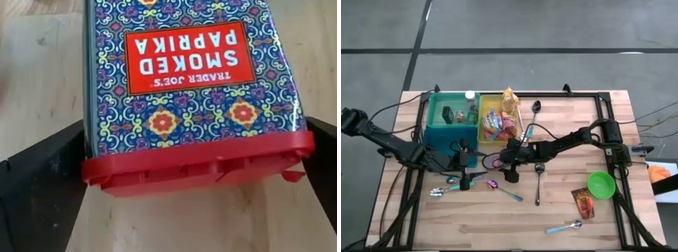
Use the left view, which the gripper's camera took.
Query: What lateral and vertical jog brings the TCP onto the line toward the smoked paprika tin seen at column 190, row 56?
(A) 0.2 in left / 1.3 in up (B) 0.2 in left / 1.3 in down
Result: A
